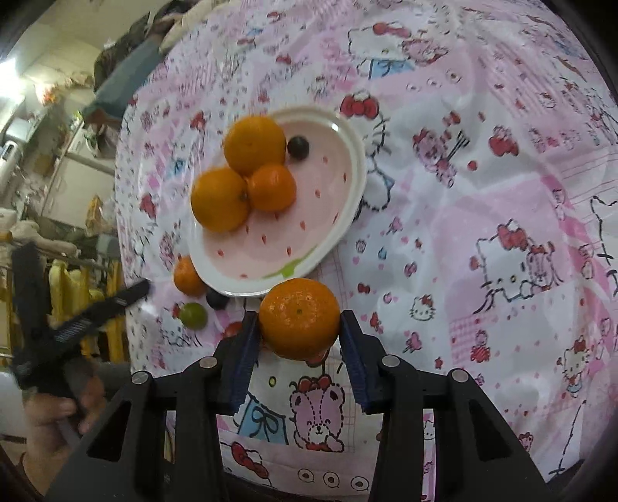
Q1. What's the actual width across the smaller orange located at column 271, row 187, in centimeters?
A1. 4.2 cm

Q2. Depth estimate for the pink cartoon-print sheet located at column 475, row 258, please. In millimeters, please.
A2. 122 mm

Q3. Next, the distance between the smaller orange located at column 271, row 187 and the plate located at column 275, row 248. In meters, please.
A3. 0.054 m

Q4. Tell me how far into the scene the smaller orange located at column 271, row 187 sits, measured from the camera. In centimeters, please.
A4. 19.0 cm

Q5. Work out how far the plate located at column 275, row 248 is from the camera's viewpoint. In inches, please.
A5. 8.3 in

